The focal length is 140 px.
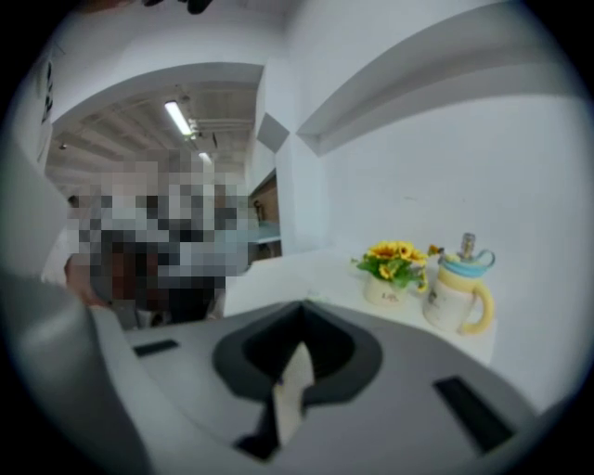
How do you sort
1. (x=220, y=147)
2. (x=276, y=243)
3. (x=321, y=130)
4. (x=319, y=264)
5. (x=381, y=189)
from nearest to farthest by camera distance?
(x=381, y=189) < (x=319, y=264) < (x=321, y=130) < (x=276, y=243) < (x=220, y=147)

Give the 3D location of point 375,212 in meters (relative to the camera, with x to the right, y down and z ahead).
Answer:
(0.321, -0.093, 0.546)

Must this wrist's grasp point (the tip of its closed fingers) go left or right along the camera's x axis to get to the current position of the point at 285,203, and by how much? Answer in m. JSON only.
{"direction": "left", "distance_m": 0.099}

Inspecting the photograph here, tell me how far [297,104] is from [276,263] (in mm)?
931

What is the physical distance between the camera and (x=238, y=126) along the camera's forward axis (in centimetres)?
248.0

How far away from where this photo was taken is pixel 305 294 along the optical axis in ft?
1.366

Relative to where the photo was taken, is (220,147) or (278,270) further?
(220,147)

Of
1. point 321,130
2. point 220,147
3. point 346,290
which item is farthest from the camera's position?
point 220,147

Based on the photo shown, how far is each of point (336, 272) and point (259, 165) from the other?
220.6cm

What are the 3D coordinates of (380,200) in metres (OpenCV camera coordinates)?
(0.325, -0.138, 0.513)

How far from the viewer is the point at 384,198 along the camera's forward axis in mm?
492

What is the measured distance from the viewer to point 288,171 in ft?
2.865

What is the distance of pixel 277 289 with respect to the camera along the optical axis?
17.55 inches

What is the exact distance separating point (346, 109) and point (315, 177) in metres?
0.430

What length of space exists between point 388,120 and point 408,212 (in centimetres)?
35.8

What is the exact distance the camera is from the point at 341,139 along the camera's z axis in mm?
633

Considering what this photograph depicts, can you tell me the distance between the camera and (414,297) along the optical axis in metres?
0.328

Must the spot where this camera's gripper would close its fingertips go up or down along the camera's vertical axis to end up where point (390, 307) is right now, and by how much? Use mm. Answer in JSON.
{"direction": "down", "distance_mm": 144}

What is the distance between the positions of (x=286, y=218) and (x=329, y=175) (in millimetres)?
442

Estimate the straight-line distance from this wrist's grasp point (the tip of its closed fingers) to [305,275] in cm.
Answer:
44.1

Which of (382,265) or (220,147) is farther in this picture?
(220,147)

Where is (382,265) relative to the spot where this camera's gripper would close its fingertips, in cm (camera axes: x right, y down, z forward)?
(19.3, 1.6, 17.6)

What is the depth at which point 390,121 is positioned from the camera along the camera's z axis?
0.378 metres

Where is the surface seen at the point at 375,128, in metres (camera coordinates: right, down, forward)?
(0.306, -0.430, 0.444)

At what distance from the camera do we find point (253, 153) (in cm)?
254.6

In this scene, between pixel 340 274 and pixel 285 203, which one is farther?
pixel 285 203

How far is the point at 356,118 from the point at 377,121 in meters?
0.125
